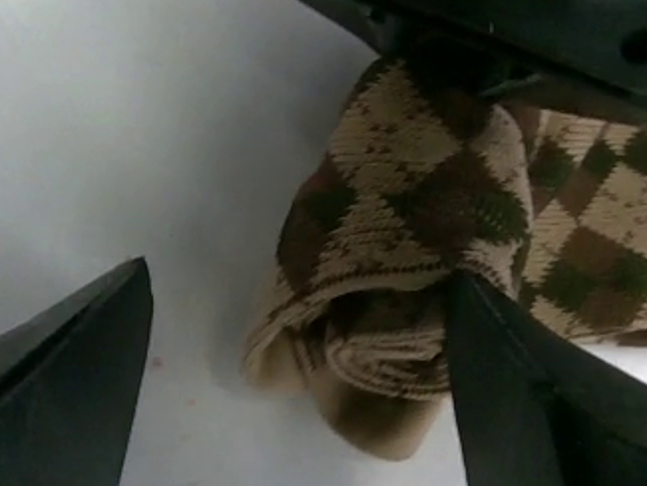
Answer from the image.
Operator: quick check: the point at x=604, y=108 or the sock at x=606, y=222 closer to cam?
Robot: point at x=604, y=108
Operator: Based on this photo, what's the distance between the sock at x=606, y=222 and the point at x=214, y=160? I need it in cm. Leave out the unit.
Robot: 10.5
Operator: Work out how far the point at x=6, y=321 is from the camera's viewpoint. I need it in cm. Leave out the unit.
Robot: 15.8
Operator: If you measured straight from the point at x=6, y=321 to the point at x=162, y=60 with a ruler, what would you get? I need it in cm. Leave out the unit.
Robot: 6.4
